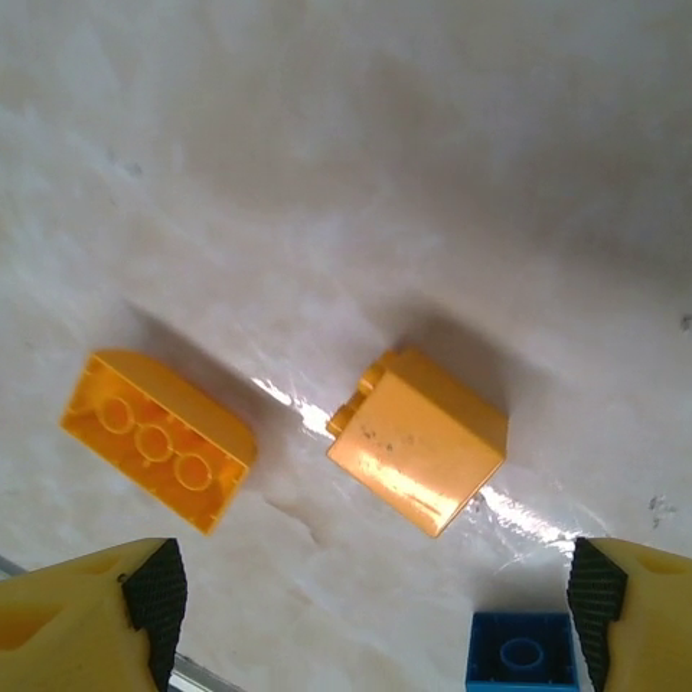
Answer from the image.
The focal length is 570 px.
Operator: Would lifting the blue brick at pixel (522, 656) straight up in the picture leave it on the right side of the image?
[1] yes [2] no
Robot: 1
Operator: To put a marker next to the blue brick at pixel (522, 656) on the side nearest the upturned orange brick at pixel (160, 440), should it go on the left or right of the blue brick at pixel (522, 656) in the photo?
[1] left [2] right
Robot: 1
Operator: If the image is read out row by row starting from the top, is the upturned orange brick at pixel (160, 440) reached before the blue brick at pixel (522, 656)?
[1] no [2] yes
Robot: 2
